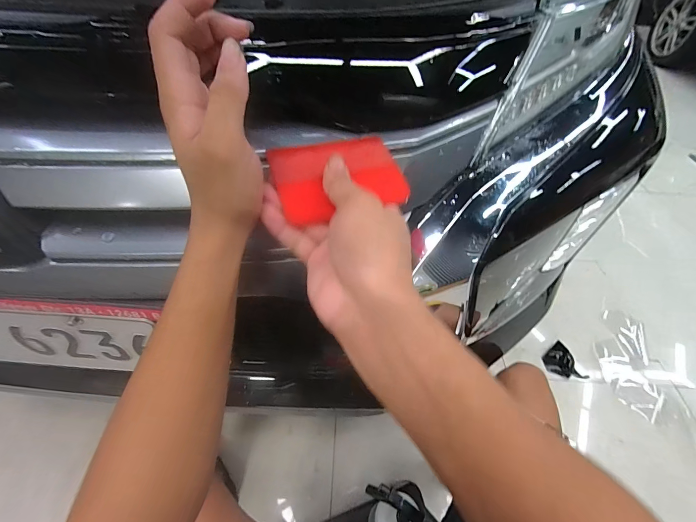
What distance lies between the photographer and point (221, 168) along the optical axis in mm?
199

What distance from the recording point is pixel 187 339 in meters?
0.233

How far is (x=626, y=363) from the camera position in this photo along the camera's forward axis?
3.956 ft

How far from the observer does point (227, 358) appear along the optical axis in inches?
10.36

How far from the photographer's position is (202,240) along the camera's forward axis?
0.758ft

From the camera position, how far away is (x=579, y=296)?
1.436m

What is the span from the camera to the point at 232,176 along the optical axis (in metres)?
0.204

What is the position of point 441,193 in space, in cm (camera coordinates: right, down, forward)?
(9.5, -6.8, 33.0)

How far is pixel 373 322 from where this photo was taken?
0.186 meters

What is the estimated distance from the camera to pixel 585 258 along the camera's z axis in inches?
61.98

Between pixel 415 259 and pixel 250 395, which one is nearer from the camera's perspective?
pixel 415 259

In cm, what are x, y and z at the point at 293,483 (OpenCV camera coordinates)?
(-15.3, 62.8, 91.7)

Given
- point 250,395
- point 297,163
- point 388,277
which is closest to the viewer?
point 388,277

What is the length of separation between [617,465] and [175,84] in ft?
4.902

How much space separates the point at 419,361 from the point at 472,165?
23.7 centimetres

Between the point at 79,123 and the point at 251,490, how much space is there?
951mm

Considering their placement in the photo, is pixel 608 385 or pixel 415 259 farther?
pixel 608 385

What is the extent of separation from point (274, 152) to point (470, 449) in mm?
247

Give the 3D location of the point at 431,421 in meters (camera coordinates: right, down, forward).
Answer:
(0.046, 0.089, 0.180)

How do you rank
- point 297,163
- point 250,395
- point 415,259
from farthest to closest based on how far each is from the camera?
point 250,395 > point 415,259 > point 297,163

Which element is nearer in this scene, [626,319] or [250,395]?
[250,395]

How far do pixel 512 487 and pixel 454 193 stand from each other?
245 millimetres

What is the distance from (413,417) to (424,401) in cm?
1.2
